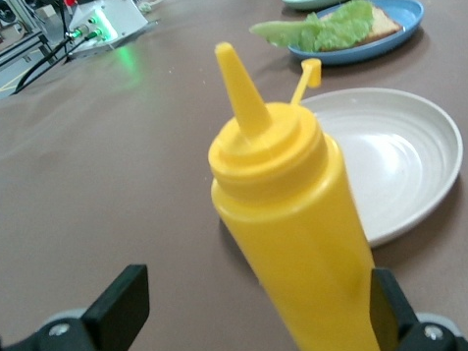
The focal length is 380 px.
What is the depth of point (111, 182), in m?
0.426
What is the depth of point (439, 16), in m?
0.545
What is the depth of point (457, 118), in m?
0.346
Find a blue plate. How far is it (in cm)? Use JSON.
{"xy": [406, 12], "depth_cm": 55.4}
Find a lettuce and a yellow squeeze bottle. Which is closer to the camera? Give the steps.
Lettuce: pixel (345, 28), depth ≈ 51.2 cm
Yellow squeeze bottle: pixel (282, 199), depth ≈ 11.0 cm
Comparison: 11.0 < 51.2
Answer: yellow squeeze bottle
